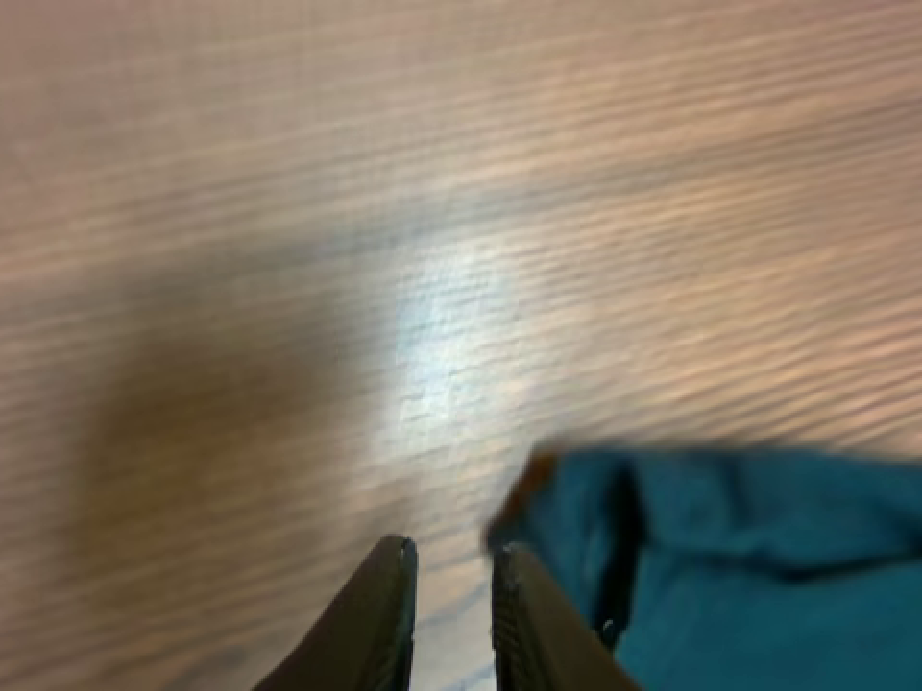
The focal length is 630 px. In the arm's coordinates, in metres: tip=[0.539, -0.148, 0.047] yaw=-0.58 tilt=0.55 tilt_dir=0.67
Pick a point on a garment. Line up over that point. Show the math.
Garment: at (771, 569)
Where the gripper would land: (410, 501)
Offset right in the picture ≈ 0.097 m
Offset up in the picture ≈ -0.021 m
Picture right, in the arm's axes = (cos(yaw), sin(yaw)) = (cos(-0.58), sin(-0.58)) = (0.836, -0.548)
Picture up, in the arm's axes = (-sin(yaw), cos(yaw)) = (0.548, 0.836)
Move = offset right × picture right + offset up × picture up = 0.097 × (0.836, -0.548) + (-0.021) × (0.548, 0.836) = (0.070, -0.071) m
New position = tip + move = (0.539, -0.148) + (0.070, -0.071) = (0.609, -0.219) m
Distance to move = √(0.070² + (-0.071)²) = 0.100 m
Lined up before moving (within 0.02 m)? 0.100 ≥ 0.02, so no
